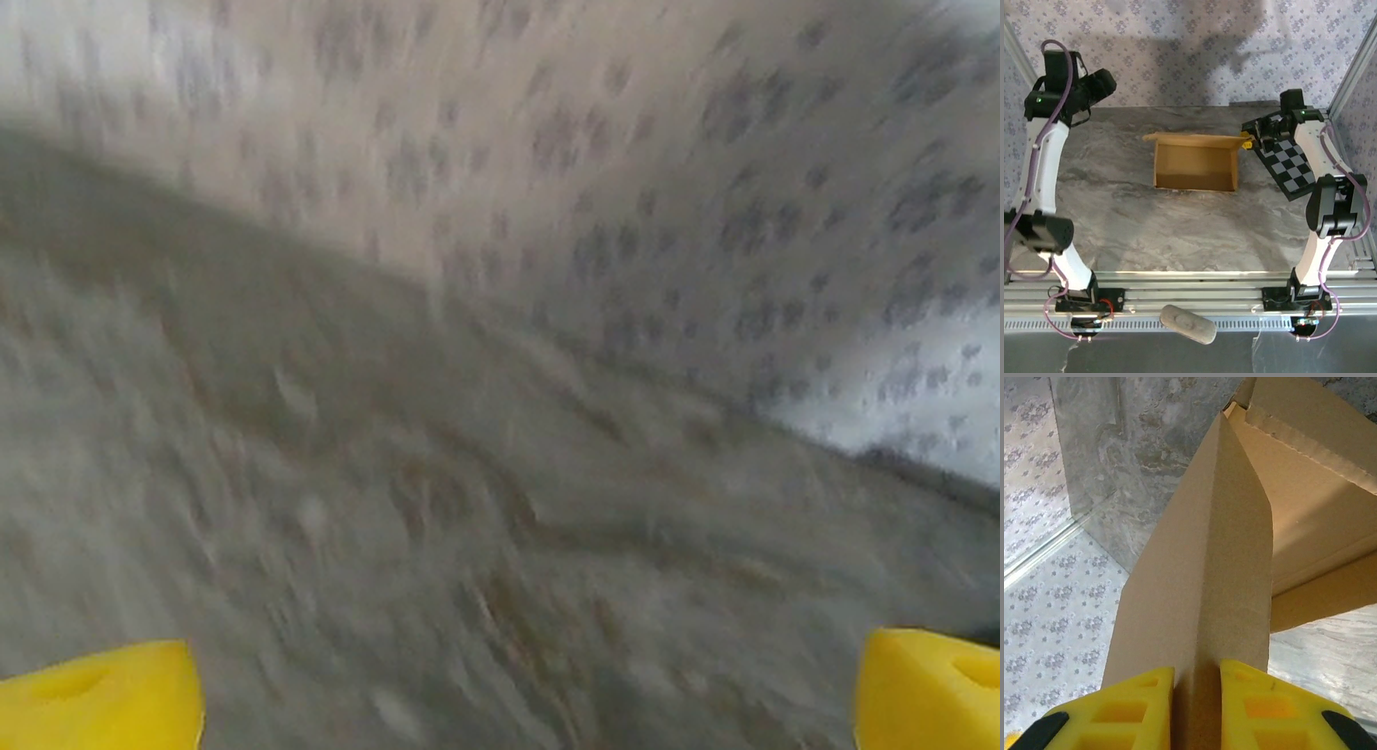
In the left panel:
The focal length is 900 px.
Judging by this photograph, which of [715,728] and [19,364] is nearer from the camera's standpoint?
[19,364]

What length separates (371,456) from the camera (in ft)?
1.681

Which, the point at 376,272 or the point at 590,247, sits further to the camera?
the point at 376,272

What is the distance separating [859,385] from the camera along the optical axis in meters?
0.594

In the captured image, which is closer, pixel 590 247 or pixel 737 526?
pixel 590 247

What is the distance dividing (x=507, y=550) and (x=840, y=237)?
254 mm

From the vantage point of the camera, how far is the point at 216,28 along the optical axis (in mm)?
422

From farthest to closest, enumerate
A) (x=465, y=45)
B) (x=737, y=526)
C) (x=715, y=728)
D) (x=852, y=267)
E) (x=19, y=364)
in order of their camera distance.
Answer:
(x=737, y=526) > (x=715, y=728) > (x=852, y=267) > (x=19, y=364) > (x=465, y=45)

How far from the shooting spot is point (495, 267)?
21.58 inches

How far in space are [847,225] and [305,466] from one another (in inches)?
12.50

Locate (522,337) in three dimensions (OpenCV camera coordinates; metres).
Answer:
(0.015, -0.025, 0.589)

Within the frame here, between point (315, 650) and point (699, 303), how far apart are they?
0.295 metres

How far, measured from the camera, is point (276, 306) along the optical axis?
524mm

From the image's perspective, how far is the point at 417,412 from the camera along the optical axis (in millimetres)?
535

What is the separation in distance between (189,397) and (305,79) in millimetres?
178

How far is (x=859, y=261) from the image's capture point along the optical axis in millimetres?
490

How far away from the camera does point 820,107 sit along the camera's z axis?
40.4 cm

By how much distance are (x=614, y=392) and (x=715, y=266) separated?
0.124 meters

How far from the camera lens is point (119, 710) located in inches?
3.06

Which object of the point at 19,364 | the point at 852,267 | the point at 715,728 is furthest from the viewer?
the point at 715,728

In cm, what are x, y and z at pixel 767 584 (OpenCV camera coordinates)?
(17.6, 13.7, 59.0)

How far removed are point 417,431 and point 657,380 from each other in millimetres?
184

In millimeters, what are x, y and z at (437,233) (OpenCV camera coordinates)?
(-36, -83, 530)
